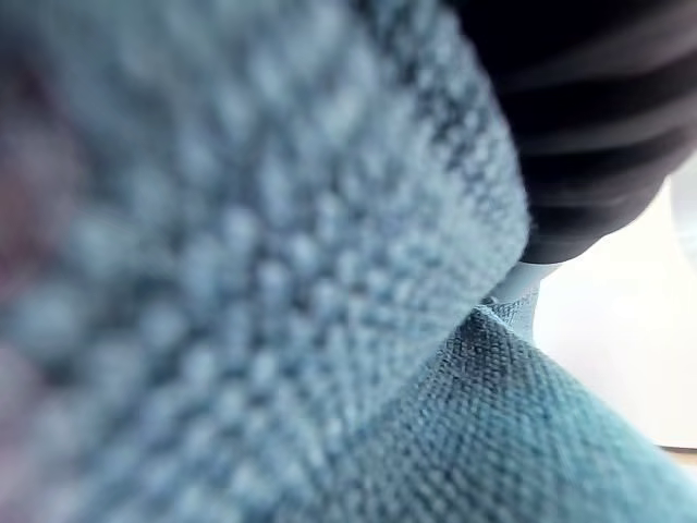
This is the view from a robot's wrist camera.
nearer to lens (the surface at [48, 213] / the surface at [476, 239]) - The surface at [48, 213].
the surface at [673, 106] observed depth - 61 millimeters.
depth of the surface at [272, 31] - 31 millimeters.
